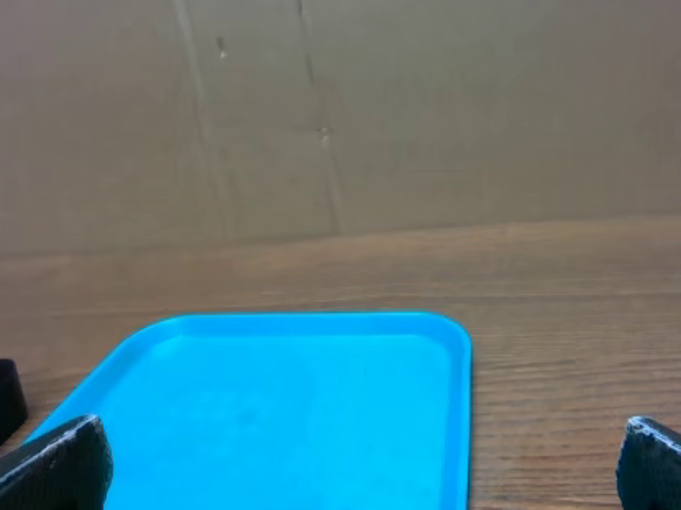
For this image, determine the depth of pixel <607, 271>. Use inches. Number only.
19.1

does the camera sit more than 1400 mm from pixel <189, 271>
no

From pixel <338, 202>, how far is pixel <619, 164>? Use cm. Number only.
30.9

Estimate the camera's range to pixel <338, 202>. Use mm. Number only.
634

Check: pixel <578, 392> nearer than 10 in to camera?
no

